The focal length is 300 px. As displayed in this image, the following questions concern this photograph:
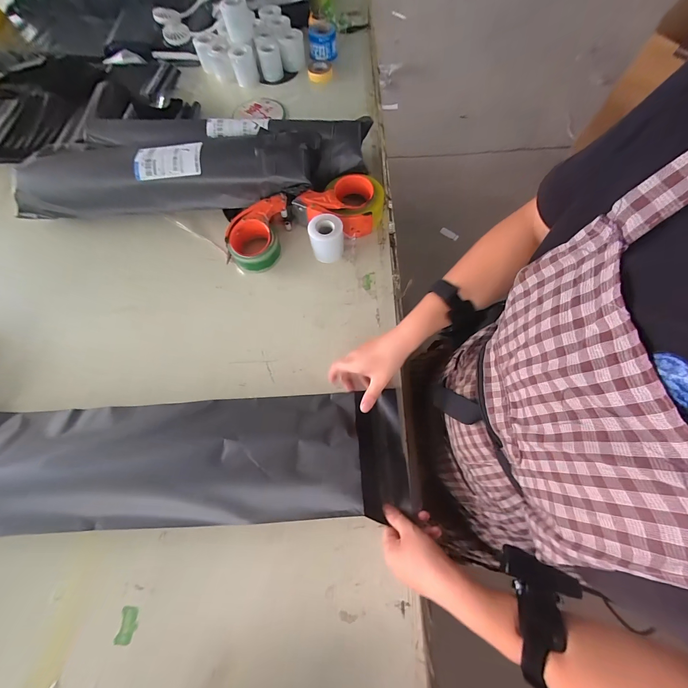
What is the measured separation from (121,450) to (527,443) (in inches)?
20.73

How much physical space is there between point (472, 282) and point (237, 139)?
54.8 centimetres

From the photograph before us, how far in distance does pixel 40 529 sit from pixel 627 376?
26.42 inches

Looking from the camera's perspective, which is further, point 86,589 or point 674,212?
point 86,589

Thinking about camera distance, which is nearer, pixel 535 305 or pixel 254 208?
pixel 535 305

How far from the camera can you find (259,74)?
2.736 ft

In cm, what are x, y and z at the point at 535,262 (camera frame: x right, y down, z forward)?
(16.6, -7.1, 25.9)

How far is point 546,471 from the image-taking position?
0.769 feet

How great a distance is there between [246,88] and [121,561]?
1118 mm

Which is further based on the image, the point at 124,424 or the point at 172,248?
the point at 172,248

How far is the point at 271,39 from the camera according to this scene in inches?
31.84

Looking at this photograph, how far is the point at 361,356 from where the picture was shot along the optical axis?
1.427ft

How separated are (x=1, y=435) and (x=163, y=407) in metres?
0.24

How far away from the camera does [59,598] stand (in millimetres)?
407

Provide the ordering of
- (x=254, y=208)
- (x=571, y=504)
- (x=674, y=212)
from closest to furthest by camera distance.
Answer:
(x=674, y=212) < (x=571, y=504) < (x=254, y=208)

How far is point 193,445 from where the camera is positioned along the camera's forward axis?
0.44 meters

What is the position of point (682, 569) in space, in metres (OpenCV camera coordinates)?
(0.173, 0.115, 0.153)

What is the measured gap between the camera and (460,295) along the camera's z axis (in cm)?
39.4

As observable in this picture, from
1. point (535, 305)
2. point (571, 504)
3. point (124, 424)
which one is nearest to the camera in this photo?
point (571, 504)

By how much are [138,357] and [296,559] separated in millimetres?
433

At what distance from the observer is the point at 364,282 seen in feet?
1.92

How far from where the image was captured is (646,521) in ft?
0.56

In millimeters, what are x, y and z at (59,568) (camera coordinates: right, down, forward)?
(-394, 311, 413)
